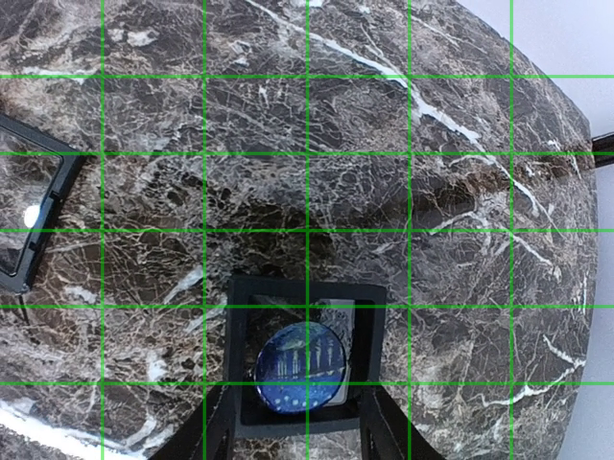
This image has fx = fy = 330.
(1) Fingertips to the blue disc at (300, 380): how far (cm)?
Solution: The distance from the fingertips to the blue disc at (300, 380) is 3.8 cm.
